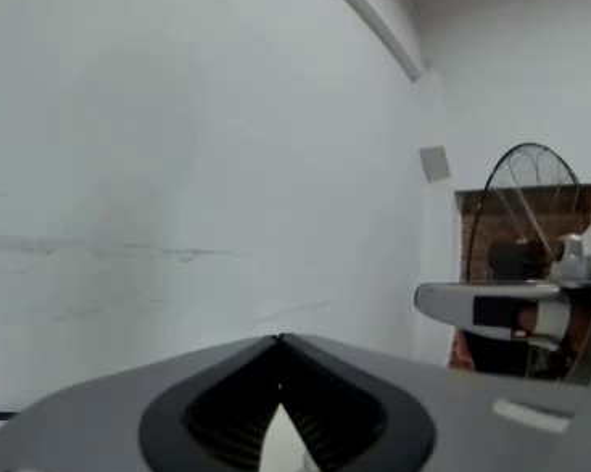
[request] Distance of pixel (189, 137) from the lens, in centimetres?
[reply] 38.1cm
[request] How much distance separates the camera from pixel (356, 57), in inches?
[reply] 32.0in
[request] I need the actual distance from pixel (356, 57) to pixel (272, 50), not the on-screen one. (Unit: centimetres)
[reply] 48.9cm
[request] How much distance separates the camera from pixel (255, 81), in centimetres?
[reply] 47.7cm
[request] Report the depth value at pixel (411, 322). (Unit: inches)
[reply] 49.9in
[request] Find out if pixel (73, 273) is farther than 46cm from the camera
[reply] No
